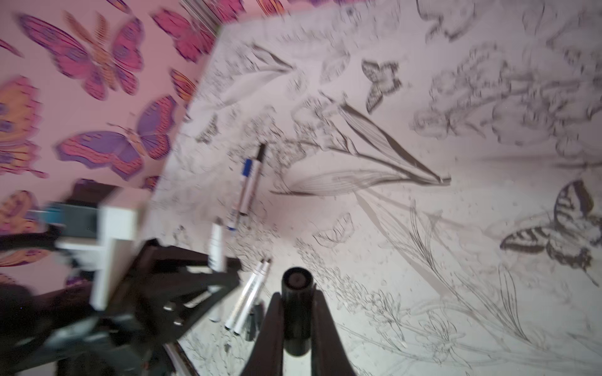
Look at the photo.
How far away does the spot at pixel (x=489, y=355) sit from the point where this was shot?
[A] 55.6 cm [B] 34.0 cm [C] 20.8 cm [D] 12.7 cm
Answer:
C
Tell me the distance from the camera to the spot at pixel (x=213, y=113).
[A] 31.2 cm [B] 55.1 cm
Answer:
B
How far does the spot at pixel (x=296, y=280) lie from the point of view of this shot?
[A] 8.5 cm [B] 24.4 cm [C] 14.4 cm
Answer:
A
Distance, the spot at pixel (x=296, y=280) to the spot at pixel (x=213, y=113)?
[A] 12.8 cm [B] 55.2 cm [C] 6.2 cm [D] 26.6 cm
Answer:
B
